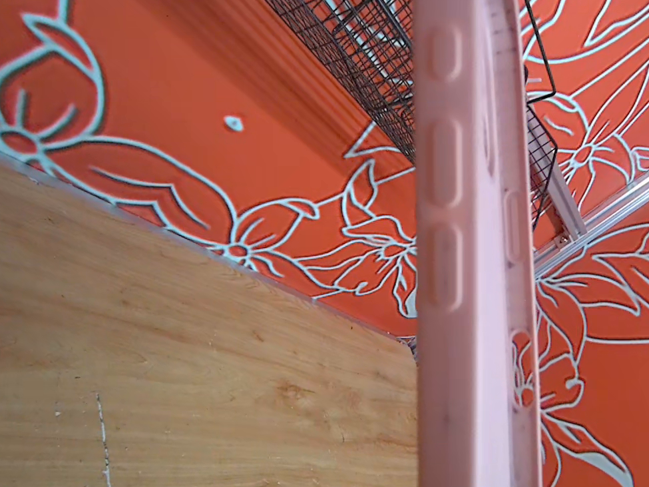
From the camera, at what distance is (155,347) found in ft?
1.427

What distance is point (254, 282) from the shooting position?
60.5 cm

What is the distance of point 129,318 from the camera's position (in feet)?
1.424

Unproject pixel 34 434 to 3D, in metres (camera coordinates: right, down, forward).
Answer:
(-0.175, 0.114, 0.328)

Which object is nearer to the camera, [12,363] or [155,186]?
[12,363]

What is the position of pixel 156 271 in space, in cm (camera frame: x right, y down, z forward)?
(-15.6, 2.8, 49.3)

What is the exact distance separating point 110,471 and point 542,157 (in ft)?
1.903

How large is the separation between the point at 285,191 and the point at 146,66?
0.611 ft

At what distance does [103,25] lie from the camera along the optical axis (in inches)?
16.41

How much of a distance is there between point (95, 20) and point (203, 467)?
1.117ft

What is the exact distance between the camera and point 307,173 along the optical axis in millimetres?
564

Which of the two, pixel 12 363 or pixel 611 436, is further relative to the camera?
pixel 611 436

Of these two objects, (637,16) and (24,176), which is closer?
(24,176)

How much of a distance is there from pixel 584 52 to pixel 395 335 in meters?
0.572

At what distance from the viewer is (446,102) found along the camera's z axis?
0.067 metres

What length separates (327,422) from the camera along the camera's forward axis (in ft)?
1.786

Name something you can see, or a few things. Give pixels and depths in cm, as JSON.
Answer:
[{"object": "case", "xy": [470, 236], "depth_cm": 6.3}]

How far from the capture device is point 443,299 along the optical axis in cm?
6.4
